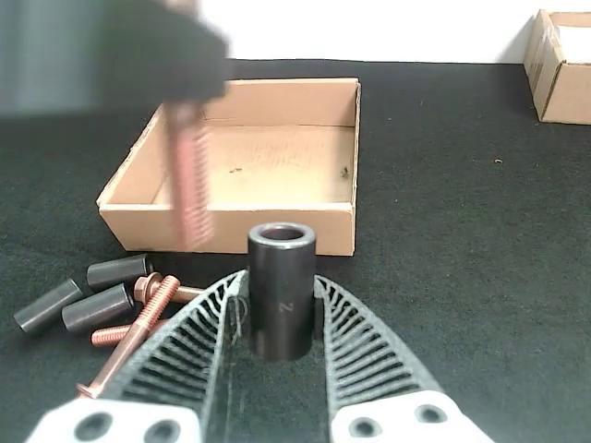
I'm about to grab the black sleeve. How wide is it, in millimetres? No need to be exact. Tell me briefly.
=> About 18 mm across.
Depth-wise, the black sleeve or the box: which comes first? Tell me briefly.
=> The black sleeve.
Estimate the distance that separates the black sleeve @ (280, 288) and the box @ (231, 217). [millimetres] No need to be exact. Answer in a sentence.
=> I get 144 mm.
